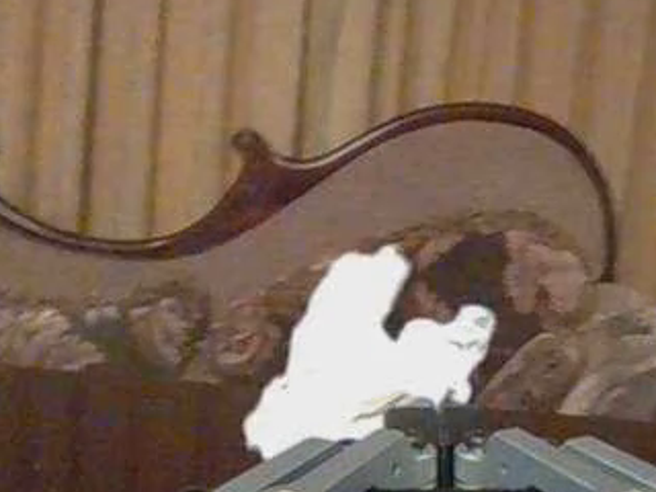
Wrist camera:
Depth comparison of the surface at column 527, row 273 and the surface at column 173, row 468: the farther is the surface at column 527, row 273.
The surface at column 611, row 302 has a depth from the camera of 1.47m.
The distance between the lens and the surface at column 486, row 80 is 2.19m.
Of the surface at column 519, row 31 and the surface at column 21, row 253, the one with the larger depth is the surface at column 519, row 31.
In this image, the depth of the surface at column 169, row 484 is roughly 0.40m.
The distance from the surface at column 173, row 468 to the surface at column 519, row 31 is 1.99m.
